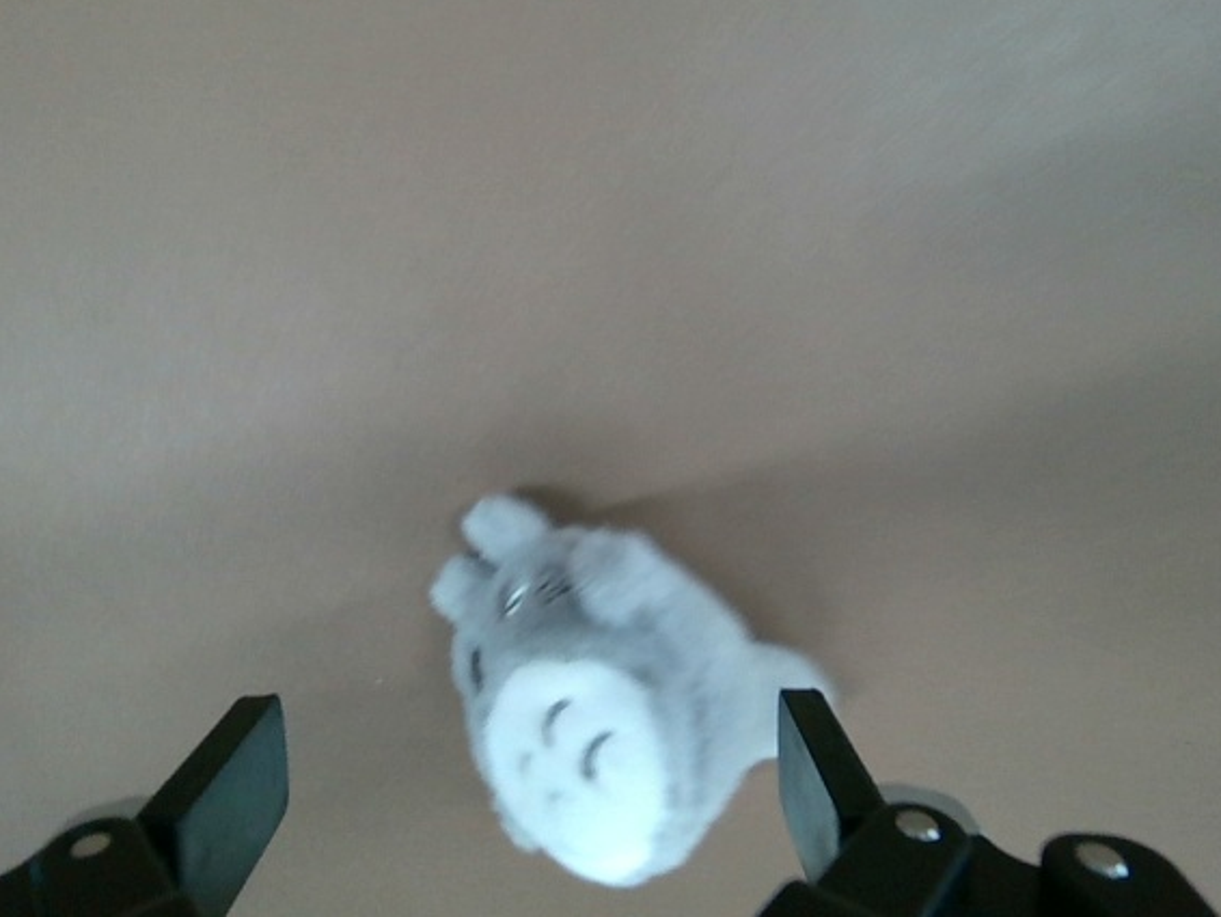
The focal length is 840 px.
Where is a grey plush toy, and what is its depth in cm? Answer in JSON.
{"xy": [585, 710], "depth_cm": 21.0}
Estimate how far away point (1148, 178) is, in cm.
23.5
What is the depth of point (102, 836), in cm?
10.5
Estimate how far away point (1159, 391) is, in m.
0.241
